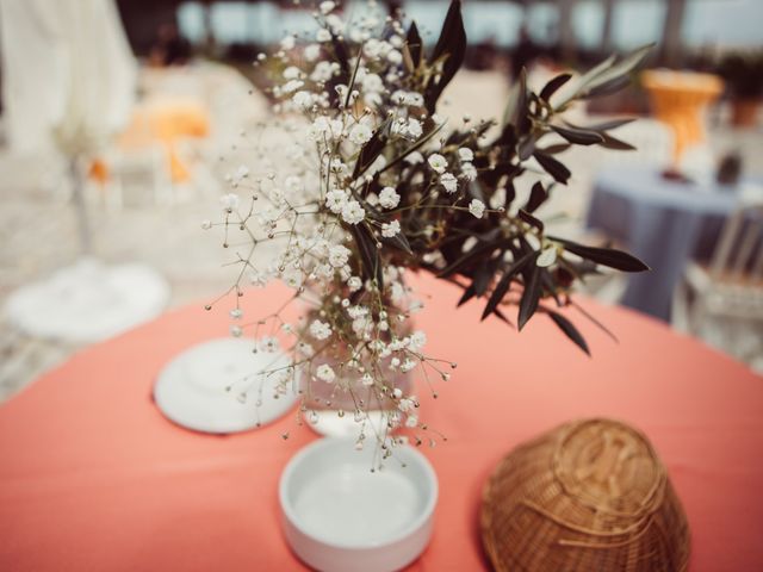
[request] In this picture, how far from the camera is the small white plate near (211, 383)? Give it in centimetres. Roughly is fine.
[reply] 69 centimetres
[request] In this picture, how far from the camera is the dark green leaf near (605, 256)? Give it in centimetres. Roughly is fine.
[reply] 57 centimetres
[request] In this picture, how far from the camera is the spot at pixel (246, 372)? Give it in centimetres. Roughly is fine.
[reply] 70 centimetres
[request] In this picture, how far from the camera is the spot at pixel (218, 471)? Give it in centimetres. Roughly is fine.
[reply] 64 centimetres
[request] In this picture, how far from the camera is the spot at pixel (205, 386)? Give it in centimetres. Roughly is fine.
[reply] 69 centimetres
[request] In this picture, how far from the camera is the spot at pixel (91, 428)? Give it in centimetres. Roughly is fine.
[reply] 67 centimetres
